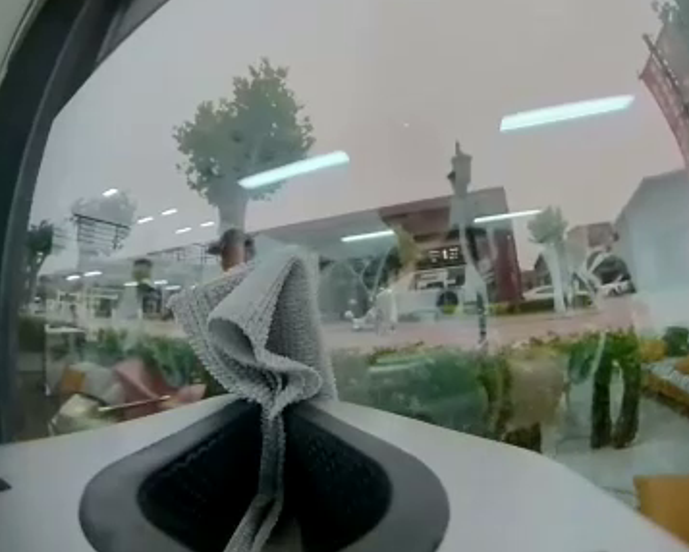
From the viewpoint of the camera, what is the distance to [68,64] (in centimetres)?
46.0

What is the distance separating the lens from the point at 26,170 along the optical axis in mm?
400

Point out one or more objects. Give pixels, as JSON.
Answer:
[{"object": "window glass", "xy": [440, 45]}, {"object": "grey knitted cloth", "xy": [257, 323]}]

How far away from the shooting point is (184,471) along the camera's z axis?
6.3cm

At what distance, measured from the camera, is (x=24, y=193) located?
40.0cm

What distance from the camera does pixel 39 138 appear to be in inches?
16.57
